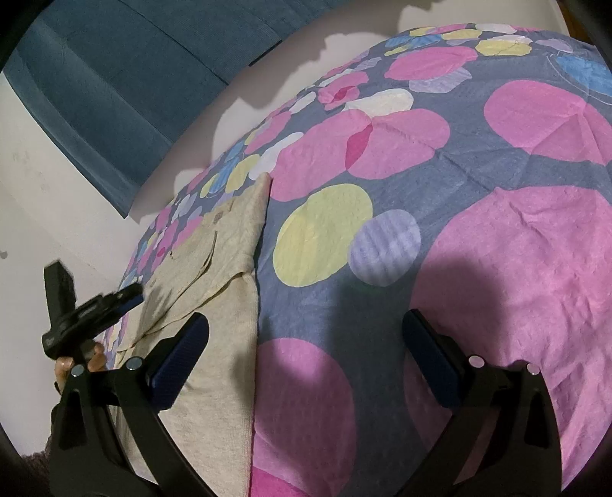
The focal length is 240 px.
> Quick one: depth of the spot at (477, 351)?
(A) 6.9cm
(B) 3.2cm
(C) 1.5cm
A
> From where this photo was taken, how far away is the spot at (433, 85)?
(A) 19.8cm
(B) 7.5cm
(C) 12.1cm
(D) 32.2cm
A
> I'd like the distance from the camera to the spot at (354, 102).
(A) 10.0cm
(B) 17.1cm
(C) 29.3cm
(D) 5.8cm
C
> Depth of the spot at (148, 314) from the viewer?
(A) 88.1cm
(B) 35.2cm
(C) 55.7cm
B
> Depth estimate for the spot at (334, 256), please.
(A) 15.8cm
(B) 27.2cm
(C) 47.1cm
A
